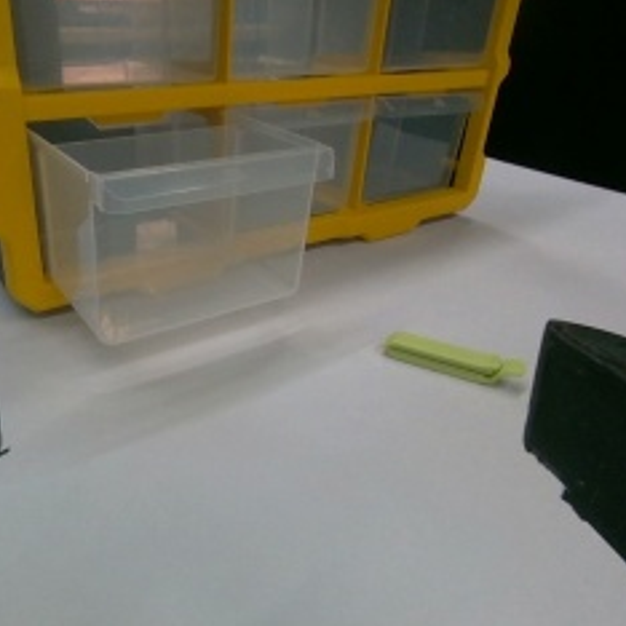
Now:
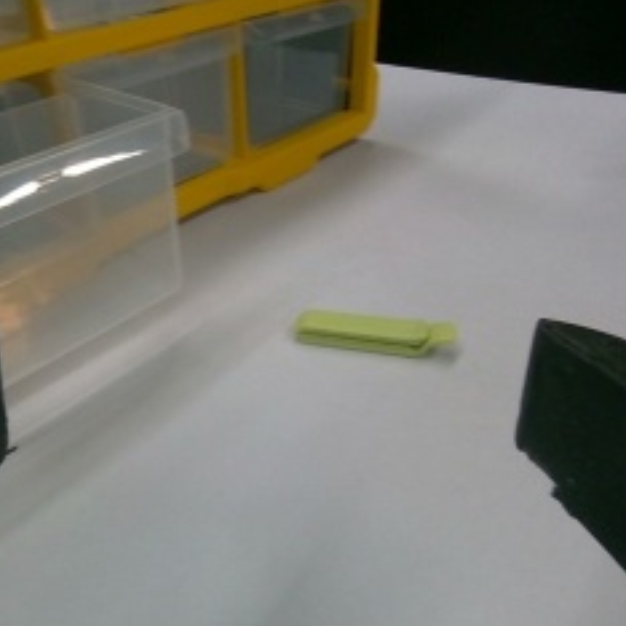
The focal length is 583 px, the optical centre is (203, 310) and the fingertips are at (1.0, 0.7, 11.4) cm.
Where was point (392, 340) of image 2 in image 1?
[468, 366]
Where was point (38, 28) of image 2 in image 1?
[223, 73]
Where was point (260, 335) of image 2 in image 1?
[353, 345]
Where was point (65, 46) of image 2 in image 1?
[238, 91]
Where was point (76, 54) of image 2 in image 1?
[244, 98]
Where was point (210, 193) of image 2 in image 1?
[321, 232]
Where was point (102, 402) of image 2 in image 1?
[210, 371]
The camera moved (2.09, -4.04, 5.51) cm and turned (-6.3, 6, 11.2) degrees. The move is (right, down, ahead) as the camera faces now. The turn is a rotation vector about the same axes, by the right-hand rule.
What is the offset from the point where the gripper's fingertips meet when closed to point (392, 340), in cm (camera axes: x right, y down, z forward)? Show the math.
Match in image 1: (468, 366)
Lens distortion: small
Without the rotation = (468, 366) rotated by (6.3, -6, -11.2) degrees = (397, 257)
Shift in y = 257 - 340 = -83 px
Pixels from centre = 257 - 310 = -53 px
Depth = (focal length * move down - pixels from centre * move ahead) / shift = (583 * (-4.04) - (-53) * 5.51) / (-83) = (-2355.32 - (-292.03)) / (-83) = -2063.29 / (-83) = 24.9 cm
Right of the camera = (x - centre x) * depth / focal length = (392 - 203) * 24.9 / 583 = 8.1 cm
Down from the camera = (y - centre y) * depth / focal length = (340 - 310) * 24.9 / 583 = 1.3 cm
Offset = (right, down, depth) - fingertips = (8.1, 1.3, 24.9) - (1.0, 0.7, 11.4) = (7.1, 0.6, 13.5) cm
Between the fingers? no
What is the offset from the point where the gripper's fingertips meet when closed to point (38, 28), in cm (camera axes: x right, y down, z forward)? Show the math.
Match in image 1: (223, 73)
Lens distortion: small
Without the rotation = (223, 73) rotated by (6.3, -6, -11.2) degrees = (106, 0)
Shift in x = 106 - 38 = 68 px
Pixels from centre = 106 - 203 = -97 px
Depth = (focal length * move right - pixels from centre * move ahead) / shift = (583 * 2.09 - (-97) * 5.51) / 68 = (1218.47 - (-534.47)) / 68 = 1752.94 / 68 = 25.8 cm
Right of the camera ≈ -7.3 cm
Down from the camera ≈ -12.6 cm
Offset = (right, down, depth) - fingertips = (-7.3, -12.6, 25.8) - (1.0, 0.7, 11.4) = (-8.3, -13.3, 14.4) cm
Between the fingers? no
